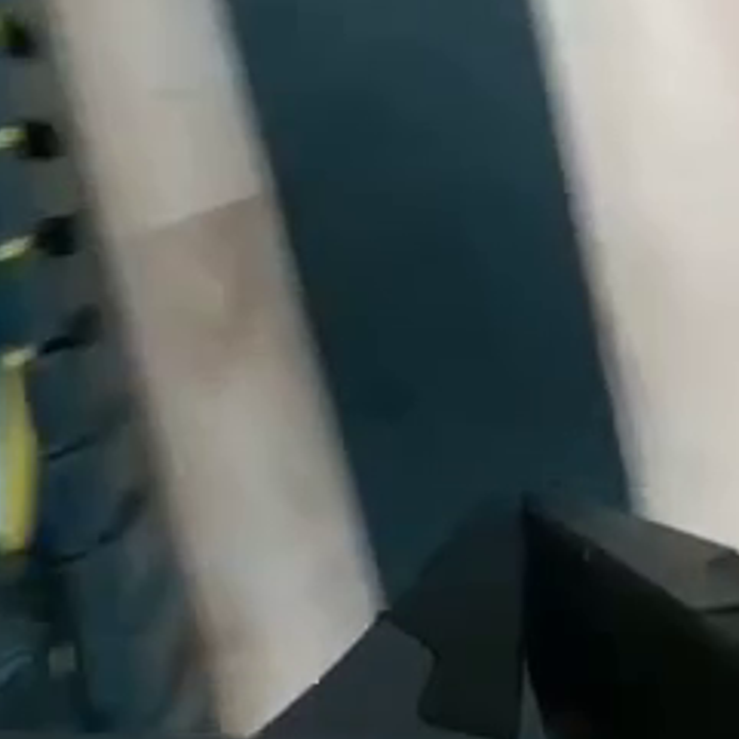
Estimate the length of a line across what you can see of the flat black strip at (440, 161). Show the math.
Physical size ≈ 4.8 cm
Edge pixels: (282, 200), (553, 134)
Size in pixels = √((553 − 282)² + (200 − 134)²) = 279 px
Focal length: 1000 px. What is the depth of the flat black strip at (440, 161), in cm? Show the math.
Distance = focal length × physical size / size in pixels = 1000 × 4.8 / 279 = 17.2 cm
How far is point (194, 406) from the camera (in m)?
0.18
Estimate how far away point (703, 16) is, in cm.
17.0
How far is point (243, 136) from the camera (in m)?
0.17
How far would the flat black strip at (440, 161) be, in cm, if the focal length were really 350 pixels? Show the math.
Distance = focal length × physical size / size in pixels = 350 × 4.8 / 279 = 6.0 cm
